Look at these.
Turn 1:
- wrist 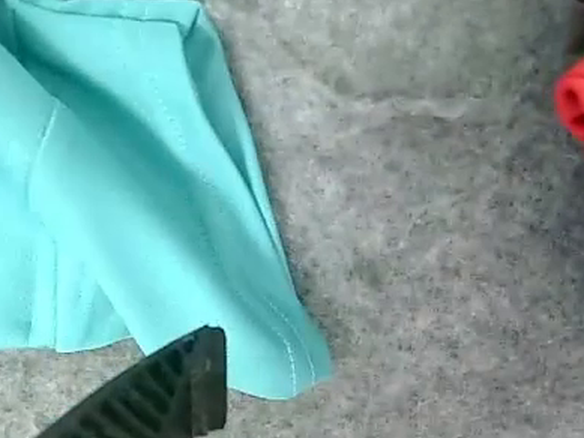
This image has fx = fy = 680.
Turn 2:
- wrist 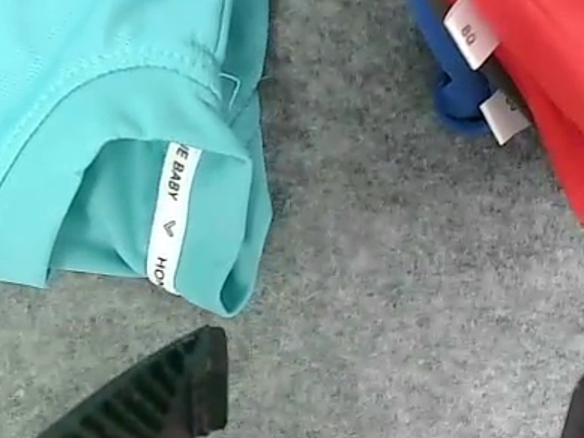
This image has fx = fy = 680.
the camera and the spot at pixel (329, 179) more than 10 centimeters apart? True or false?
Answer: true
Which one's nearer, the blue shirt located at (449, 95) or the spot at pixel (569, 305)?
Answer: the blue shirt located at (449, 95)
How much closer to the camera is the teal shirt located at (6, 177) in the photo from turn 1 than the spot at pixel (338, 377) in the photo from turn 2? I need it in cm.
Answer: 6.6 centimeters
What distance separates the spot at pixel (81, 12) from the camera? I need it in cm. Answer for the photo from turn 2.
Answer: approx. 19.7 centimeters
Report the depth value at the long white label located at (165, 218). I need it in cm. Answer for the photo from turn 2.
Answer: approx. 19.6 centimeters
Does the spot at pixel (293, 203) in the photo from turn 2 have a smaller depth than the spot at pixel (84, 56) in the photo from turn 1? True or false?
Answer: false
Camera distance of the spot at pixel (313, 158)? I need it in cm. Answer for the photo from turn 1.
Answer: approx. 18.9 centimeters
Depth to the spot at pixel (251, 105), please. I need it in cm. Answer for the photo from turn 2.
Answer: approx. 21.2 centimeters
